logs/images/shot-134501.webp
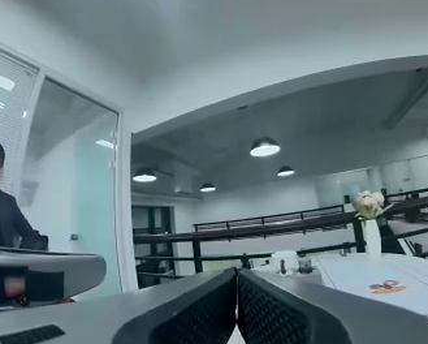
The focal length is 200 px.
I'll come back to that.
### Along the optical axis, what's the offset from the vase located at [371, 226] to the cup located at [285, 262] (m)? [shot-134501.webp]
-0.10m

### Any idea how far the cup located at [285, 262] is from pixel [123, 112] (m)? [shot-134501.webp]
2.17m

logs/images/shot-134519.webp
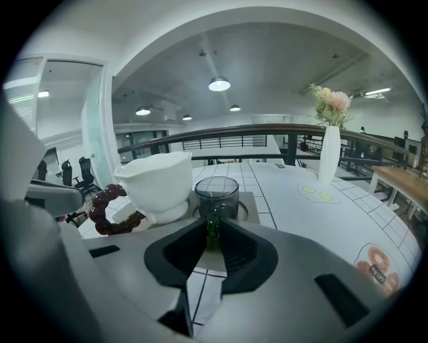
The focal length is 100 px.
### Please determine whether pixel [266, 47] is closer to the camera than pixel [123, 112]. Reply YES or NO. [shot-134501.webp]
YES

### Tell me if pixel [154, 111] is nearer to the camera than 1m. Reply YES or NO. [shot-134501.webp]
NO

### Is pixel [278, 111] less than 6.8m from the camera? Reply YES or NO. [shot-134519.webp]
YES

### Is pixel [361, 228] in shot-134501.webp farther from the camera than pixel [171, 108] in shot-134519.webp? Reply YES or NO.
NO

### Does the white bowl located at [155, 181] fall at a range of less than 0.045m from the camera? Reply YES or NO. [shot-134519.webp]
NO

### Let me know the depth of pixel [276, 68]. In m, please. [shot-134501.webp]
1.56m

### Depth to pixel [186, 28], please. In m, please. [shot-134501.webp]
2.20m

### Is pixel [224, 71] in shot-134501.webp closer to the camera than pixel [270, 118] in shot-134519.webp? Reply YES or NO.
YES

